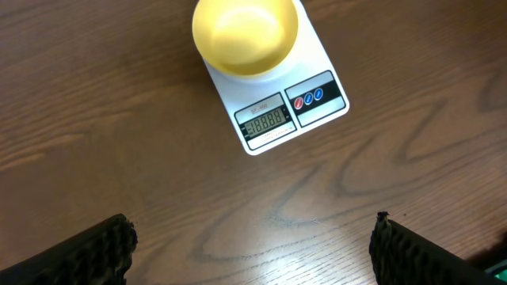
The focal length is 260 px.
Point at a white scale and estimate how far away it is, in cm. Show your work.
Position in the image: (282, 103)
Edge pixels: (224, 105), (326, 54)
Apparent size = sqrt((326 - 224)^2 + (105 - 54)^2) = 114 px
Real size: about 15.1 cm
Distance from the camera = focal length * real size / apparent size = 260 * 15.1 / 114 = 34.4 cm
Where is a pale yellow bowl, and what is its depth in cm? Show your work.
Position in the image: (245, 30)
Edge pixels: (194, 38), (296, 38)
Apparent size = 296 - 194 = 102 px
Real size: about 11.5 cm
Distance from the camera = focal length * real size / apparent size = 260 * 11.5 / 102 = 29.3 cm
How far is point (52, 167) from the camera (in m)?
0.353
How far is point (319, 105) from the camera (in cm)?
33.9
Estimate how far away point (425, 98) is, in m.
0.355
